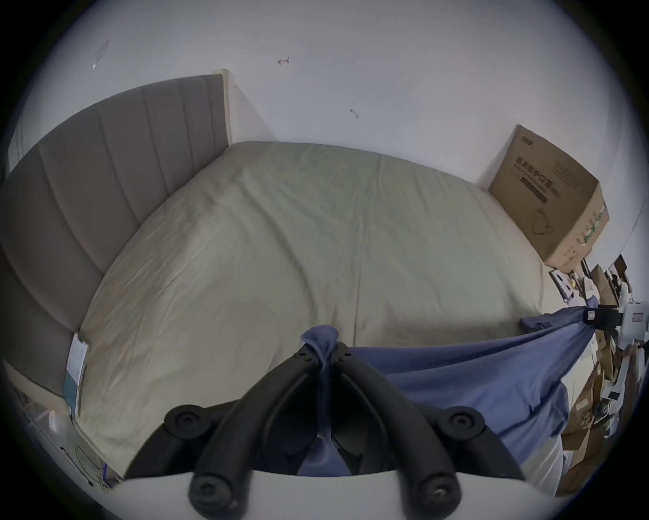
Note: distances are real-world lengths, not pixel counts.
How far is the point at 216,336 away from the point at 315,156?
668 millimetres

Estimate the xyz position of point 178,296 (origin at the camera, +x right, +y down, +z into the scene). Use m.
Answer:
(-0.239, 0.058, 0.251)

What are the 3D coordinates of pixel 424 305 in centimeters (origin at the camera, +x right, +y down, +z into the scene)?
(17.0, 7.6, 29.5)

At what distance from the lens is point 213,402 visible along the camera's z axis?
0.169 meters

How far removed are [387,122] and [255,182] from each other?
667 mm

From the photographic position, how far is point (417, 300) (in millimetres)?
300

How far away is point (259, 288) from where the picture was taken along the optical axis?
0.928 ft

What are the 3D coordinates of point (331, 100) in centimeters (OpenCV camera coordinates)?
(3.0, -69.5, 64.5)

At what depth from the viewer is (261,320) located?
0.825ft

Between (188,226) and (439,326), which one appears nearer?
(439,326)

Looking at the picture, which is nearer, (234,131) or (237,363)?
(237,363)

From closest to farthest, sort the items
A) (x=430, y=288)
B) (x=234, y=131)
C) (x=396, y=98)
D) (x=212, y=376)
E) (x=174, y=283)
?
(x=212, y=376) < (x=174, y=283) < (x=430, y=288) < (x=396, y=98) < (x=234, y=131)

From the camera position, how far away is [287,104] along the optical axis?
0.658 m

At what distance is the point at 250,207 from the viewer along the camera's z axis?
40.9 cm

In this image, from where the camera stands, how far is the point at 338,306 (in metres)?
0.279

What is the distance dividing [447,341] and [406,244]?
21.4 centimetres

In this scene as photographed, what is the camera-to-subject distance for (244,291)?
10.88 inches

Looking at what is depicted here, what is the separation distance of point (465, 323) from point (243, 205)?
0.527 metres

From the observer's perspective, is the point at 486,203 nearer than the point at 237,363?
No

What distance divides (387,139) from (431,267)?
0.724m

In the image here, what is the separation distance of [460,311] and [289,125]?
943 mm

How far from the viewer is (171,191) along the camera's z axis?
17.68 inches

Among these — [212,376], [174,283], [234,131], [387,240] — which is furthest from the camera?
[234,131]
